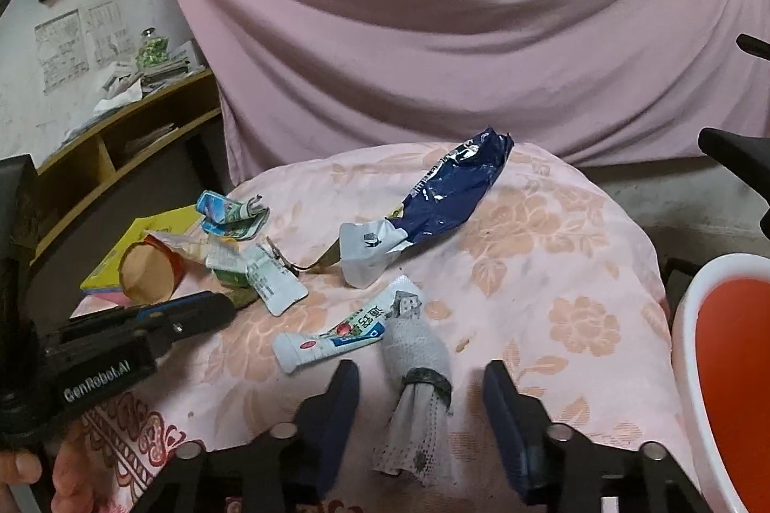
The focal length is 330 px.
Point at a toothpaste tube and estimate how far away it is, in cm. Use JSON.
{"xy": [359, 330], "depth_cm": 14.9}
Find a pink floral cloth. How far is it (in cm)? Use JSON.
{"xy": [547, 284], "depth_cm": 15.2}
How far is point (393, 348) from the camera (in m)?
0.12
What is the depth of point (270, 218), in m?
0.24
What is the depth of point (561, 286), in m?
0.15
